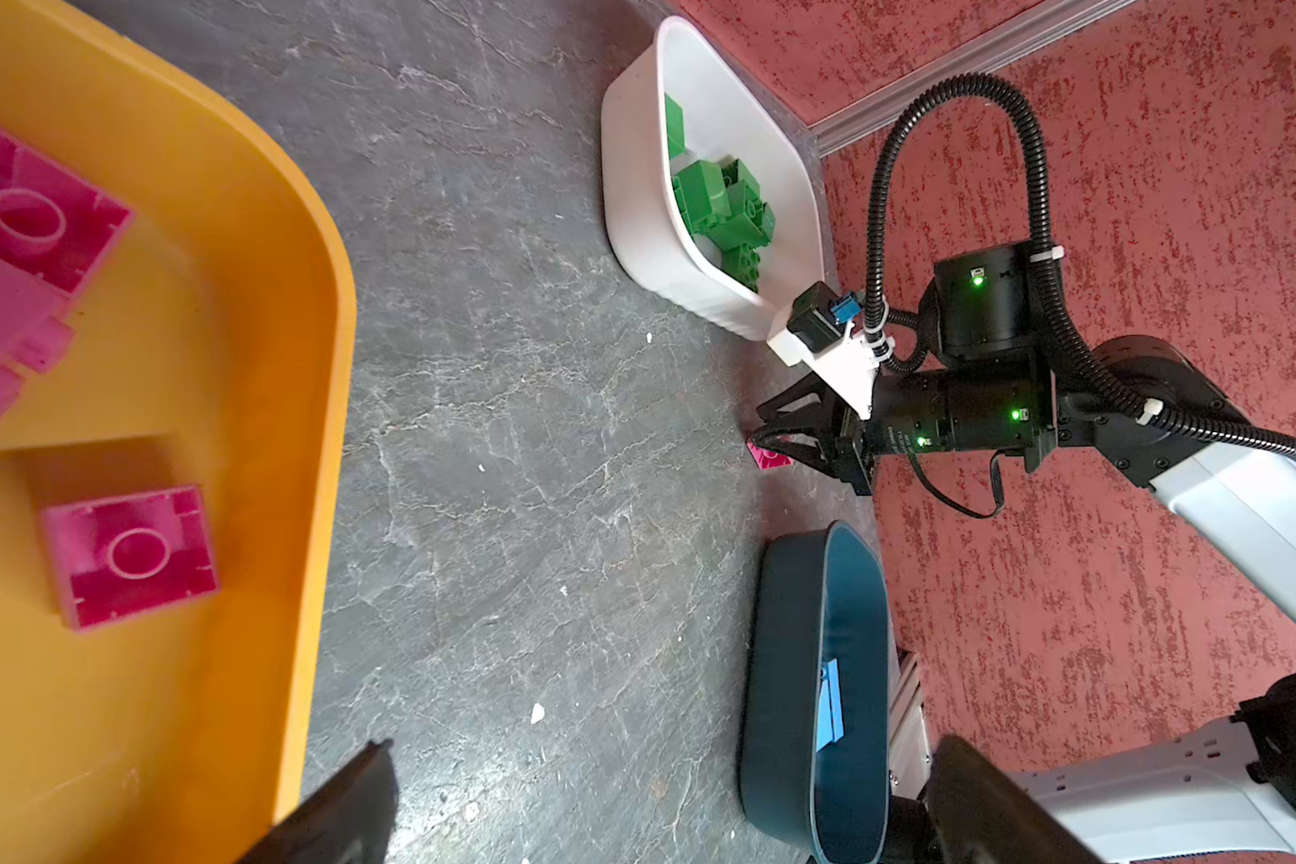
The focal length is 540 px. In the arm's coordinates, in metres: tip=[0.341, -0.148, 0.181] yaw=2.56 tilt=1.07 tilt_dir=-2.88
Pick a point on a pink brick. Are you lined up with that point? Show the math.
Pink brick: pixel (130, 549)
Where the gripper would land if it went straight down: (292, 689)
Error right in the image ~ -0.053 m
Error up in the image ~ 0.043 m
Image right, in the arm's axes = (cos(yaw), sin(yaw)) = (cos(2.56), sin(2.56)) = (-0.836, 0.549)
Image up, in the arm's axes = (-sin(yaw), cos(yaw)) = (-0.549, -0.836)
Move = error right * image right + error up * image up = -0.053 * (-0.836, 0.549) + 0.043 * (-0.549, -0.836) = (0.021, -0.065) m
Target = tip + move = (0.341, -0.148) + (0.021, -0.065) = (0.362, -0.213) m
Distance to move = sqrt(0.021**2 + (-0.065)**2) = 0.068 m
Lined up (within 0.02 m)? 0.068 >= 0.02, so no
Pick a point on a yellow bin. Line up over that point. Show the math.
Yellow bin: pixel (102, 757)
Where the gripper would land if it went straight down: (292, 689)
Error right in the image ~ -0.048 m
Error up in the image ~ -0.011 m
Image right, in the arm's axes = (cos(yaw), sin(yaw)) = (cos(2.56), sin(2.56)) = (-0.836, 0.549)
Image up, in the arm's axes = (-sin(yaw), cos(yaw)) = (-0.549, -0.836)
Move = error right * image right + error up * image up = -0.048 * (-0.836, 0.549) + (-0.011) * (-0.549, -0.836) = (0.046, -0.017) m
Target = tip + move = (0.341, -0.148) + (0.046, -0.017) = (0.387, -0.165) m
Distance to move = sqrt(0.046**2 + (-0.017)**2) = 0.049 m
Lined up before the move (within 0.02 m)? 0.049 >= 0.02, so no
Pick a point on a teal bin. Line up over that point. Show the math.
Teal bin: pixel (812, 753)
Where the gripper would land if it went straight down: (292, 689)
Error right in the image ~ 0.304 m
Error up in the image ~ -0.064 m
Image right, in the arm's axes = (cos(yaw), sin(yaw)) = (cos(2.56), sin(2.56)) = (-0.836, 0.549)
Image up, in the arm's axes = (-sin(yaw), cos(yaw)) = (-0.549, -0.836)
Move = error right * image right + error up * image up = 0.304 * (-0.836, 0.549) + (-0.064) * (-0.549, -0.836) = (-0.219, 0.220) m
Target = tip + move = (0.341, -0.148) + (-0.219, 0.220) = (0.122, 0.072) m
Distance to move = sqrt((-0.219)**2 + 0.220**2) = 0.310 m
Lined up before the move (within 0.02 m)? 0.310 >= 0.02, so no
